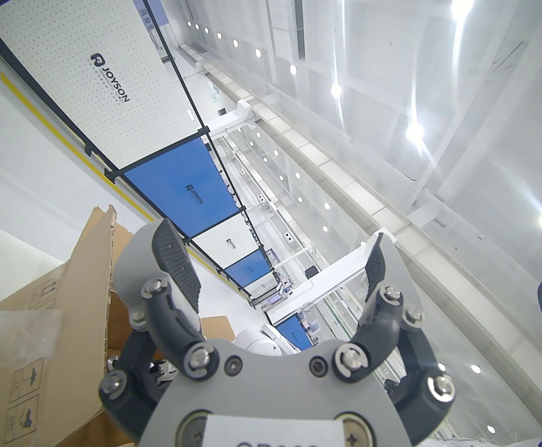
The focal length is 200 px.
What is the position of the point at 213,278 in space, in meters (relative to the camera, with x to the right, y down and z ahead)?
(-1.222, 1.068, 3.913)

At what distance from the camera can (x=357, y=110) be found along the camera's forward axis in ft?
21.286

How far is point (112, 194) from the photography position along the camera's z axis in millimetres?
1984

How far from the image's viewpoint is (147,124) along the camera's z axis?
6.431 ft

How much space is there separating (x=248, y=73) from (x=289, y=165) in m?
5.234

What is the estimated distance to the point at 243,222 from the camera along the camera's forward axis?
12.265 feet

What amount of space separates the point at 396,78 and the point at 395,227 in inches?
165.94

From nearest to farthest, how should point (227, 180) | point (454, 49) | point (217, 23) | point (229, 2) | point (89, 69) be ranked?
point (89, 69), point (227, 180), point (454, 49), point (229, 2), point (217, 23)

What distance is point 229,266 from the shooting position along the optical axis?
4623 millimetres

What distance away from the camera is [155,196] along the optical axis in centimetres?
255.3

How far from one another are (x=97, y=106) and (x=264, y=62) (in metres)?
9.551

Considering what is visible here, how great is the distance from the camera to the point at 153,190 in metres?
2.480

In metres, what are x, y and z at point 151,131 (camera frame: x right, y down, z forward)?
(-1.287, -0.956, 2.016)

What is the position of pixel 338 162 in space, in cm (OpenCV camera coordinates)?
(250.6, -247.9, 810.6)

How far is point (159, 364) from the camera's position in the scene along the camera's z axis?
0.351 metres

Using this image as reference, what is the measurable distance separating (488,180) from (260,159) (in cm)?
891.4

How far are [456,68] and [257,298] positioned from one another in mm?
8081

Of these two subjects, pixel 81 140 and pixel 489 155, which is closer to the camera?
pixel 81 140

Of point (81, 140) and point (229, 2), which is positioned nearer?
point (81, 140)

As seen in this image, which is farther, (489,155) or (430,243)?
(430,243)

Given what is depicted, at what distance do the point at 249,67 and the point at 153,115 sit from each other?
10499mm

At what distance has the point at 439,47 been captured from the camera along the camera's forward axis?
3.847 metres

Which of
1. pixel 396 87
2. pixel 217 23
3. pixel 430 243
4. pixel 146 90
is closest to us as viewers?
pixel 146 90
